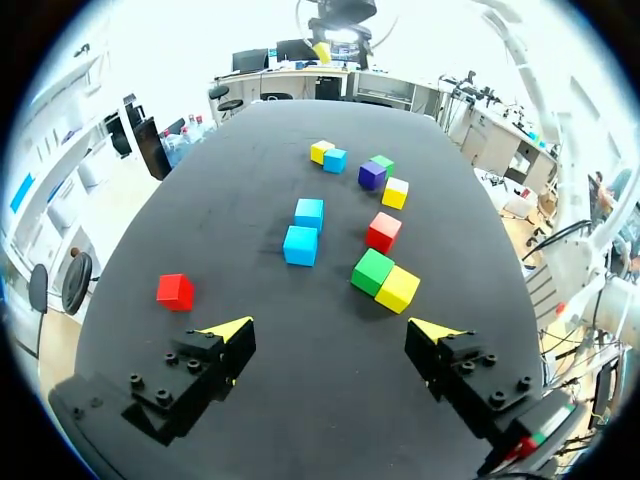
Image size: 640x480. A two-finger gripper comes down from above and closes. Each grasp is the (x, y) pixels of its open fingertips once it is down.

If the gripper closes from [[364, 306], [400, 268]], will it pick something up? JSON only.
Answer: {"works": true}

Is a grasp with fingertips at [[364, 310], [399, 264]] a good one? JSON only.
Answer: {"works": true}

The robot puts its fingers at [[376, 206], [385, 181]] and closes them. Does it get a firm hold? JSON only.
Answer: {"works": false, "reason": "blocked"}

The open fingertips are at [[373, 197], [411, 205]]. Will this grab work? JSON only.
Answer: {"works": true}

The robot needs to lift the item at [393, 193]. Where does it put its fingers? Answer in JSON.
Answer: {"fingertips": [[377, 192], [410, 203]]}

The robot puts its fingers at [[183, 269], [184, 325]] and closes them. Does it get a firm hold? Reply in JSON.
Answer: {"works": true}

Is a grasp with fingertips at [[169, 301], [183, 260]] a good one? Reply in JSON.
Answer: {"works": false, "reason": "finger_hits_object"}

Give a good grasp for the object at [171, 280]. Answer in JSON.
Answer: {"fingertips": [[172, 324], [181, 271]]}

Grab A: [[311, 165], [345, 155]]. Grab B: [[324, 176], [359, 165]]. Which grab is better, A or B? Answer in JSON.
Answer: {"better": "A", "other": "slips"}

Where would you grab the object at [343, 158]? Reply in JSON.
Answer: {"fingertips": [[310, 154], [349, 167]]}

